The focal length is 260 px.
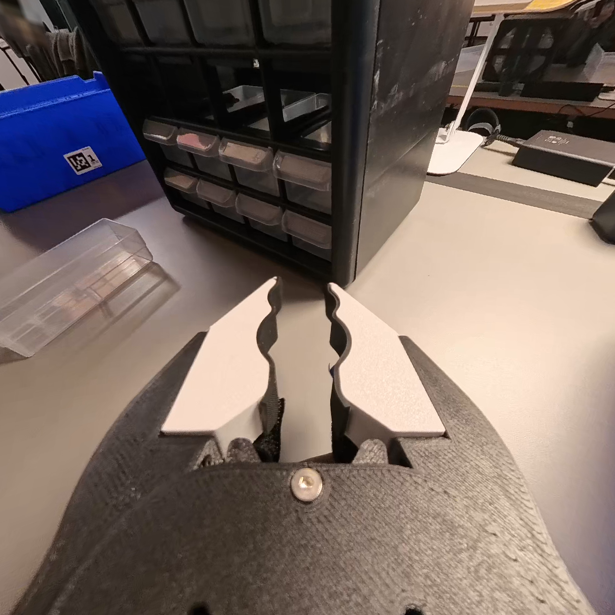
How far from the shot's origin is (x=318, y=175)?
0.560 feet

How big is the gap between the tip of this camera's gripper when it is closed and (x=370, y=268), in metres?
0.124

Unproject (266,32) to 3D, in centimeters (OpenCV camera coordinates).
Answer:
(-2.2, -14.8, 13.9)

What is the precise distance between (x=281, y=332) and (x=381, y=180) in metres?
0.138

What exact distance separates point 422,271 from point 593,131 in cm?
152.7

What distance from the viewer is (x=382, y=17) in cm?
11.1

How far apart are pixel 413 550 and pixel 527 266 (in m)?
0.286

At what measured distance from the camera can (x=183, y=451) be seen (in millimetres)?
59

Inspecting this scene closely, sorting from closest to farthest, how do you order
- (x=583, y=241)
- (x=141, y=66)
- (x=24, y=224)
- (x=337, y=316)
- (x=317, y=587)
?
(x=317, y=587), (x=337, y=316), (x=141, y=66), (x=583, y=241), (x=24, y=224)

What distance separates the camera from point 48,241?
327mm

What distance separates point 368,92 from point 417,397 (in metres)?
0.141

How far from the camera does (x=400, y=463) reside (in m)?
0.062

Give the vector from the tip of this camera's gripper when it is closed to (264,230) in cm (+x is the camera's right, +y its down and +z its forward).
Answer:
(-4.3, -6.5, 11.4)

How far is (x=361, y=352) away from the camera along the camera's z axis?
0.289ft

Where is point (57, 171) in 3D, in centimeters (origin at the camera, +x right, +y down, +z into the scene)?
(-38.3, -20.8, 39.5)

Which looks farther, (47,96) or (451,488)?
(47,96)

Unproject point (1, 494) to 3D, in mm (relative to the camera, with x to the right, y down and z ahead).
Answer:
(-185, 113, 156)

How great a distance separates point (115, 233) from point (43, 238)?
132 mm

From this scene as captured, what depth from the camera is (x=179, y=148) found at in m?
0.240

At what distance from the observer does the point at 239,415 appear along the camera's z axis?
0.067 meters

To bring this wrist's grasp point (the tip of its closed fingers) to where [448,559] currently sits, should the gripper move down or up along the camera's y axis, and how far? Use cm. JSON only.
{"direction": "down", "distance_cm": 5.6}

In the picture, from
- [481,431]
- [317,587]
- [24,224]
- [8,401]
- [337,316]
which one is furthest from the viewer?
[24,224]

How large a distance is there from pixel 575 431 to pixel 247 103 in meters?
0.362

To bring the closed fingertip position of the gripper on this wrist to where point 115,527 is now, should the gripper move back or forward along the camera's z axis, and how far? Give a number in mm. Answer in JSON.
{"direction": "back", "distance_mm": 109}

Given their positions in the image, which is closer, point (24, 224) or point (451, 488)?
point (451, 488)

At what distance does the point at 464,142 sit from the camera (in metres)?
0.416
